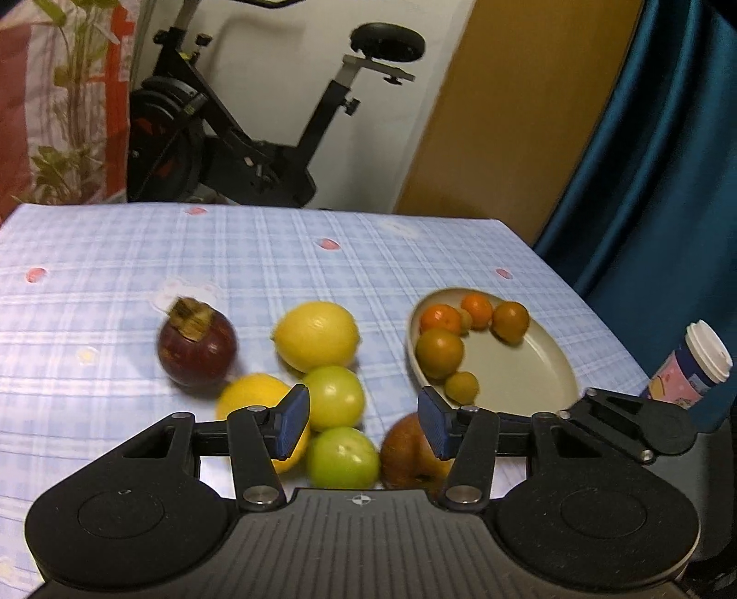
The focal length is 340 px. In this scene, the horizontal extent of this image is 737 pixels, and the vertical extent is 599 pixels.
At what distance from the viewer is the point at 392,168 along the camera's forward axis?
4.086 feet

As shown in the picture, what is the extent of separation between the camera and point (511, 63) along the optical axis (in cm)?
46.5

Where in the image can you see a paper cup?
[695, 368]

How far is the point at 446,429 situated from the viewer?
10.1 centimetres

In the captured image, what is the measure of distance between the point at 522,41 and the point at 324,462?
694 millimetres

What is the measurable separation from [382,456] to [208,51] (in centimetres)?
144.1

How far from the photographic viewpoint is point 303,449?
18.8 cm

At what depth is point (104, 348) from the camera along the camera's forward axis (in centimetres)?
21.6

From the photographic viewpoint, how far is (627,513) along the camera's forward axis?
42mm

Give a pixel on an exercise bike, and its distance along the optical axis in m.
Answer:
(258, 152), 0.758 m

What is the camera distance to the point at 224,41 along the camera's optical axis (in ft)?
3.014

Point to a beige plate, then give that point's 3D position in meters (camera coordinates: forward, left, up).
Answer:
[529,368], at (0.332, -0.174, -0.064)

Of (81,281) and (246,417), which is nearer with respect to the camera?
(246,417)

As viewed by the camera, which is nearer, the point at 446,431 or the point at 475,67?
the point at 446,431

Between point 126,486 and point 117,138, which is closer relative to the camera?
point 126,486

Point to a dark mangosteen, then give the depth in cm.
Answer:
[197,347], 19.6 cm

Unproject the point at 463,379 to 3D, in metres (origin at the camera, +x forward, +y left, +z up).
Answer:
(0.269, -0.080, -0.058)

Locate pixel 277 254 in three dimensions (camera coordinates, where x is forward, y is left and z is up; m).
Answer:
(0.369, 0.097, 0.060)

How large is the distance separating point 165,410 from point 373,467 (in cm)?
14.6

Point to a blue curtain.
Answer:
(653, 138)

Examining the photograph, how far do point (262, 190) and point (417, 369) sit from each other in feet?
3.073

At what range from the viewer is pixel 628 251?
47.9cm
